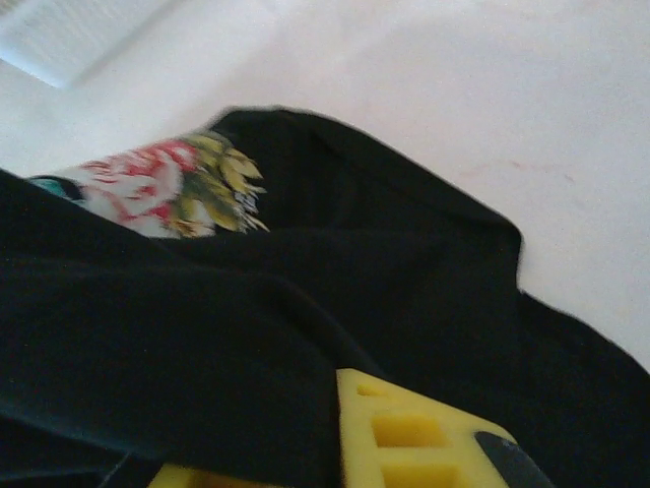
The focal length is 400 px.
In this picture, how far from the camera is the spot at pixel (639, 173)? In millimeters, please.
Approx. 308 millimeters.
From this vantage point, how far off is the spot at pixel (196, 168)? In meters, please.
Approx. 0.249 meters.
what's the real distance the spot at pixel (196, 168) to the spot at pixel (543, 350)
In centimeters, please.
Approx. 25.3 centimeters.
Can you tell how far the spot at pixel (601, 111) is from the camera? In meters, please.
Approx. 0.334 meters.
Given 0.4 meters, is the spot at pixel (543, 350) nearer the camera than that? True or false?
True.
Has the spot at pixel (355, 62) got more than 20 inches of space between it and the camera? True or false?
False.
